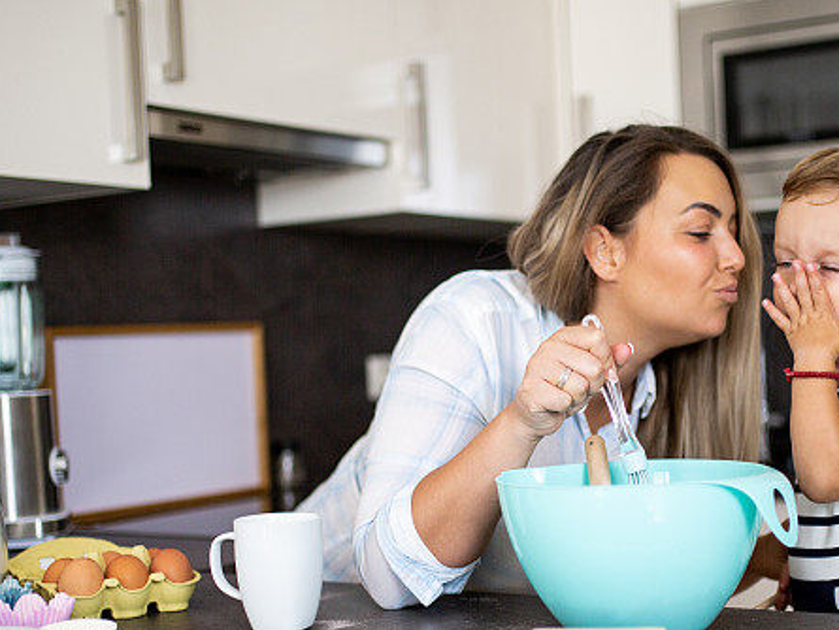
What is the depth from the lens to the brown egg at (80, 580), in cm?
123.6
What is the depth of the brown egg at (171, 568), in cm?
129.5
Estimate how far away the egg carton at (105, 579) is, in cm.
127.9
